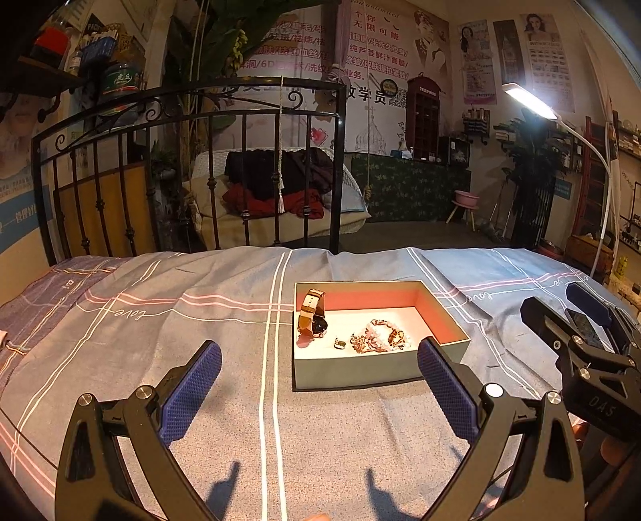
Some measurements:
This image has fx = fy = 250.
<question>Camera distance of the red inner wall located at column 432, row 312 (centimetres)?</question>
<answer>About 32.4 centimetres</answer>
<question>Locate the tan strap and estimate the distance from the camera (centimetres).</question>
<answer>column 309, row 315, 29.1 centimetres</answer>
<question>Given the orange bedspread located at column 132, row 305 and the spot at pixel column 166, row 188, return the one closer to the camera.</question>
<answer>I don't see the orange bedspread anywhere in the frame.</answer>
<question>what depth is the black iron bed rail located at column 212, row 182 at
Give it in centimetres.</question>
<answer>About 72.7 centimetres</answer>
